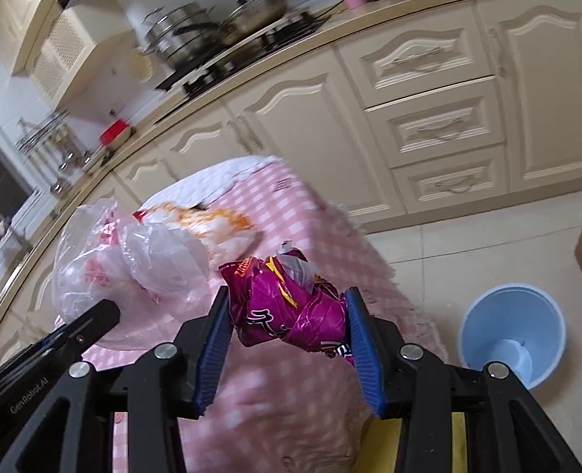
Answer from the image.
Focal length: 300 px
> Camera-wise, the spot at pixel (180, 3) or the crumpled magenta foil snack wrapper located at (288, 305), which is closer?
The crumpled magenta foil snack wrapper located at (288, 305)
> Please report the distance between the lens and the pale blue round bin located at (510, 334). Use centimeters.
62.0 centimeters
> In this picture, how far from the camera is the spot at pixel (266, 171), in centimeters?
40.0 centimeters
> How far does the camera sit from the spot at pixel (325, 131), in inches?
35.2 inches
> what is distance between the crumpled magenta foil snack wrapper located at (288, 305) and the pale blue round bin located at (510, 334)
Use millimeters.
814 millimeters
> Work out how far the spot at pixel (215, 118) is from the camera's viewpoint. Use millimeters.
953 millimeters
